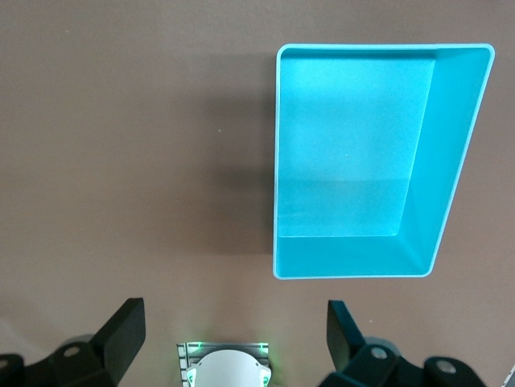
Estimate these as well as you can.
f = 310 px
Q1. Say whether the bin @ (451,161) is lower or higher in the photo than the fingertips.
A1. Higher

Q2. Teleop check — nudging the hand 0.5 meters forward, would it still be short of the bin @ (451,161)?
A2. Nope

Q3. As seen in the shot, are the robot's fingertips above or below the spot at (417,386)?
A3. Above

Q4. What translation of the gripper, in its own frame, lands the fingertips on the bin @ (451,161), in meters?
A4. right 0.267; up 0.075; forward 0.253

